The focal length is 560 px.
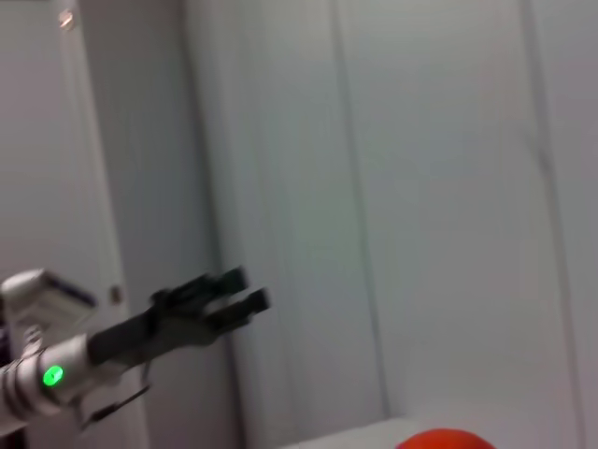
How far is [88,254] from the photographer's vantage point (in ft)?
4.08

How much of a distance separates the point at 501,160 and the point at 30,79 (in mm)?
1032

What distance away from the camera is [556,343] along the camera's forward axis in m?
0.60

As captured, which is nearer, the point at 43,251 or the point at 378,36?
the point at 378,36

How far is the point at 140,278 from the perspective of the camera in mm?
1238

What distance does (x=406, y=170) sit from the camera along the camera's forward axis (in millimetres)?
769

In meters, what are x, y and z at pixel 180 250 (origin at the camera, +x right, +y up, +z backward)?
(-0.290, -0.057, -1.317)

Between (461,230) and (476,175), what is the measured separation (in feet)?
0.24

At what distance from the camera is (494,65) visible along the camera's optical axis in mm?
618

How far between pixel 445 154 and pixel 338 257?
304 mm

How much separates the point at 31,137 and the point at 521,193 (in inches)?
40.78

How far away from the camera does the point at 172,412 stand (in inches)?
49.79

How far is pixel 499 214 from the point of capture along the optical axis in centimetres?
63.9

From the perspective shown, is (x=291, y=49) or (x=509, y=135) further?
(x=291, y=49)

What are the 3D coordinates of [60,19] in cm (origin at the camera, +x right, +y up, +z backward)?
(-53.1, 44.8, -123.9)

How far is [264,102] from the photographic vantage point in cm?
110.3

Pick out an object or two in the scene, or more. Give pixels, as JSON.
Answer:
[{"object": "orange", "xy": [448, 438]}, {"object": "green light", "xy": [52, 377]}]
